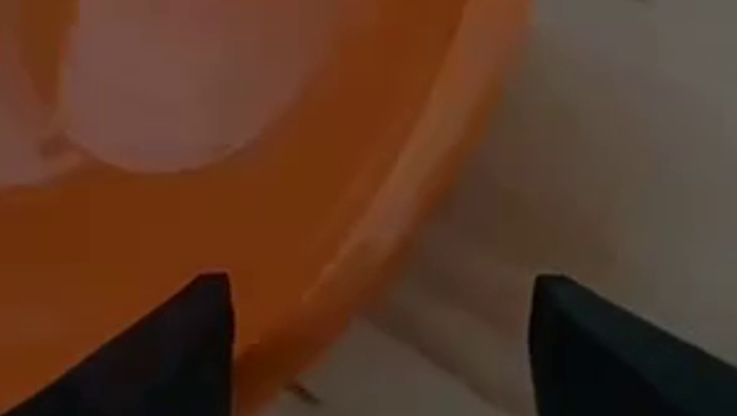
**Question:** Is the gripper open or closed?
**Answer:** Open

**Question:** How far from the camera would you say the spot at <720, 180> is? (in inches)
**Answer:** 5.9 inches.

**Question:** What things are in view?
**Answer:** An orange dish or bowl with pale, rounded items in it, a light brownish surface, and two dark gripper fingers.

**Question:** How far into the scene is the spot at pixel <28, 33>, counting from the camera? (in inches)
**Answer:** 8.1 inches.

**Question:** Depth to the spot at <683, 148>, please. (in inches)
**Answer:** 6.1 inches.

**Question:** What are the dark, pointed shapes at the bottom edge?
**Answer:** The gripper's fingers

